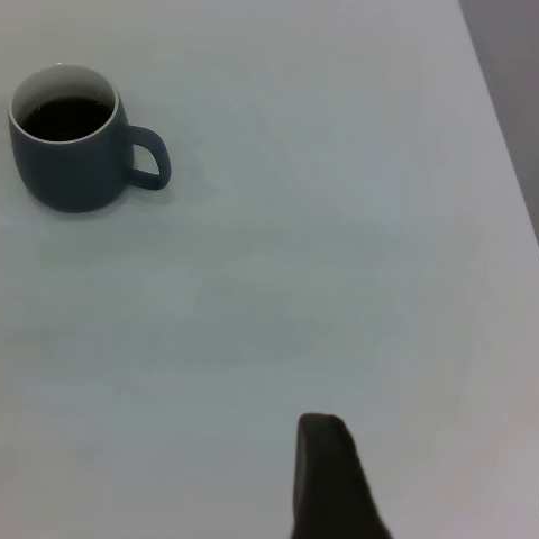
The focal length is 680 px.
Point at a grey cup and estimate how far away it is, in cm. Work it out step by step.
Pixel: (65, 168)
Opposite edges: (61, 64), (106, 204)
Size in pixels = √((106 − 61)² + (204 − 64)²) = 147 px
Physical size ≈ 11.5 cm
Distance from the camera = focal length × physical size / size in pixels = 680 × 11.5 / 147 = 53.2 cm
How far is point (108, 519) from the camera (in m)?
0.45
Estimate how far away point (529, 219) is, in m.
0.56
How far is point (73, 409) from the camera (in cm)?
48.0
